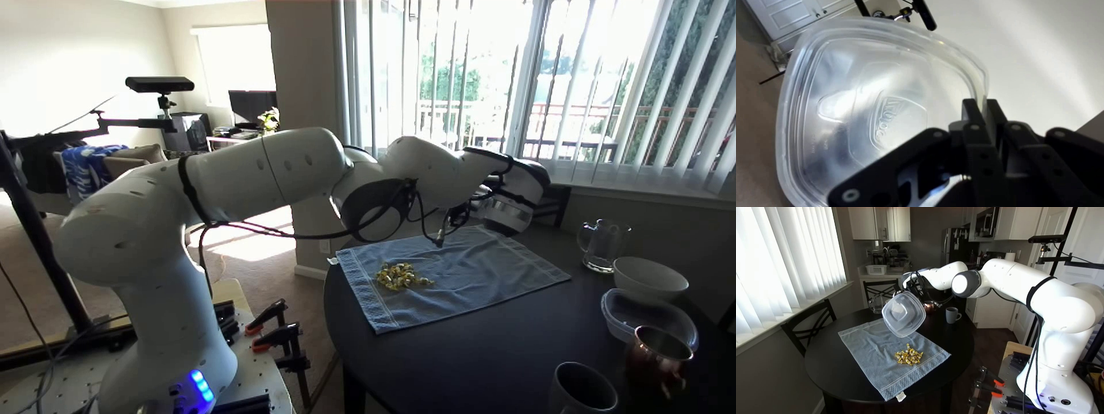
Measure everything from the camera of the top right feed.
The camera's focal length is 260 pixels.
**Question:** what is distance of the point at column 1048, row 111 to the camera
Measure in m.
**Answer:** 0.688 m, roughly.

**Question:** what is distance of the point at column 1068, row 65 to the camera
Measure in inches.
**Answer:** Approximately 22.5 in.

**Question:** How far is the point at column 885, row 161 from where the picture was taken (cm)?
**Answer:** Somewhere near 10.4 cm.

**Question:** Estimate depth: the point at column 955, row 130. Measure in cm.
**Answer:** It's 13.6 cm away.

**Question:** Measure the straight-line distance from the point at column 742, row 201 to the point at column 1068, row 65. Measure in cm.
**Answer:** Estimated: 209.0 cm.

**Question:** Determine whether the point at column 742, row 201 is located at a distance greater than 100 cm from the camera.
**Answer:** Yes.

